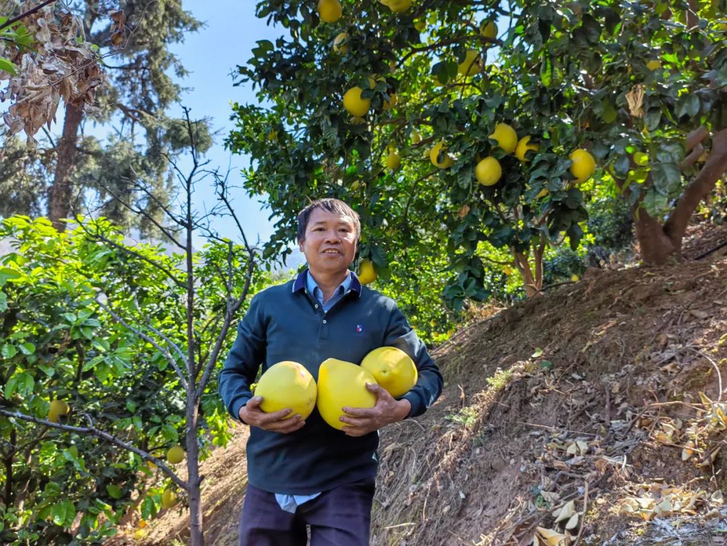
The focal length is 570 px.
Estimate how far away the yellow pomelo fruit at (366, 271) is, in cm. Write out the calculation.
Edge pixels: (367, 258), (367, 284)
Real size ≈ 16.0 cm
Size in pixels = 284 - 258 = 26 px
Depth = focal length · real size / size in pixels = 570 · 16.0 / 26 = 350.8 cm
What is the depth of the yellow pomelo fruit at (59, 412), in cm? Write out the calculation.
Edge pixels: (58, 399), (58, 422)
Real size ≈ 15.1 cm
Size in pixels = 422 - 399 = 23 px
Depth = focal length · real size / size in pixels = 570 · 15.1 / 23 = 374.2 cm
